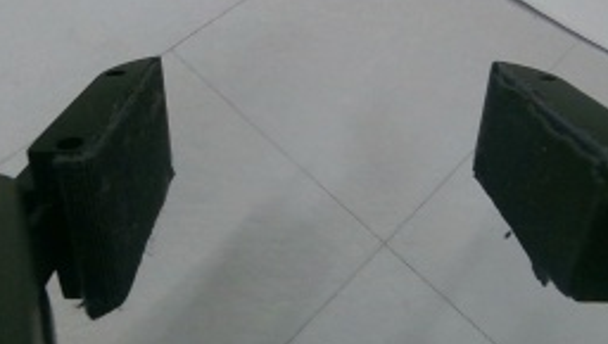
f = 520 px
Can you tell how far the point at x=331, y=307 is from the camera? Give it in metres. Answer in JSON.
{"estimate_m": 0.129}
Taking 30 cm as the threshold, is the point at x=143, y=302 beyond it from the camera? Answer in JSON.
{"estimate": false}
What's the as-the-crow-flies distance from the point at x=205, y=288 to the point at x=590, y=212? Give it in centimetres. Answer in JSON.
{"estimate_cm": 8.8}
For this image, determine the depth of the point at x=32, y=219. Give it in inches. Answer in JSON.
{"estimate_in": 3.0}
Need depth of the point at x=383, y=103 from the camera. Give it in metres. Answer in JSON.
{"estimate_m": 0.158}
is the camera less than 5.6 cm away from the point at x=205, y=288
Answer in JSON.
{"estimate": false}
